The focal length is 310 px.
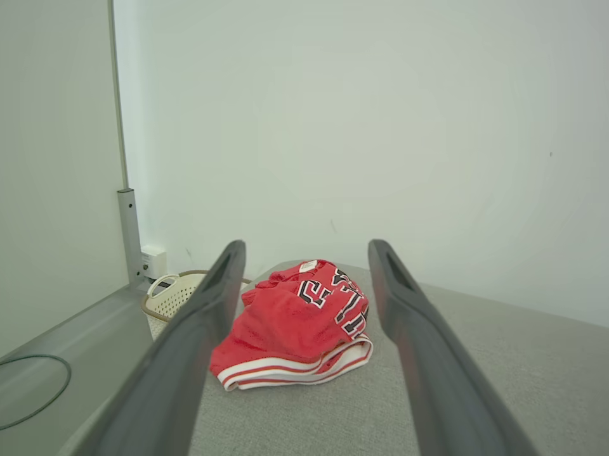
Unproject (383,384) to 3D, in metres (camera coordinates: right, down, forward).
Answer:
(0.076, 0.153, 0.304)

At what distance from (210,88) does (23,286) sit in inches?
24.92

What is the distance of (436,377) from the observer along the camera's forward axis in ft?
0.207

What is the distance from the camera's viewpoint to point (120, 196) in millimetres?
843

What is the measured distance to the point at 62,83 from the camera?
65.4 centimetres

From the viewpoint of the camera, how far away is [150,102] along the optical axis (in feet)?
2.715

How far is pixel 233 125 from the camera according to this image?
75.0 cm

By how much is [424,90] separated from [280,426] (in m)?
0.588

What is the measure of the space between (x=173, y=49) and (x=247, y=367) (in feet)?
2.652

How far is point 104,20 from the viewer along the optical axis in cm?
70.3

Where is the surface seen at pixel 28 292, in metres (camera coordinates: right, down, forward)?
(-0.640, 0.152, 0.687)

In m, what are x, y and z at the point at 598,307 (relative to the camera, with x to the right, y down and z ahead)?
(0.539, 0.147, 0.555)

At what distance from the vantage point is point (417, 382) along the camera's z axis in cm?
6.8

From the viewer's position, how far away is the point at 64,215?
0.723 meters

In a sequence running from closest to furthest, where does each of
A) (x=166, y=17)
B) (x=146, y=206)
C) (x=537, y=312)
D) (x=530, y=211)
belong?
(x=537, y=312) < (x=530, y=211) < (x=166, y=17) < (x=146, y=206)

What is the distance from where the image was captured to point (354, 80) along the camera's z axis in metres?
0.620

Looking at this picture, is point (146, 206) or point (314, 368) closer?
point (314, 368)

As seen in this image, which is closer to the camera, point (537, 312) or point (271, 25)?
point (537, 312)

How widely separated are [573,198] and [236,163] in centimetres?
69.7

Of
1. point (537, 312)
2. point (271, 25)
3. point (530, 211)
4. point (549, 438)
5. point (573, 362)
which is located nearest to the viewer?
point (549, 438)

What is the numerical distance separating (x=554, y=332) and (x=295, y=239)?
1.694 feet

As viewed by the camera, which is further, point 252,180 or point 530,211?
point 252,180
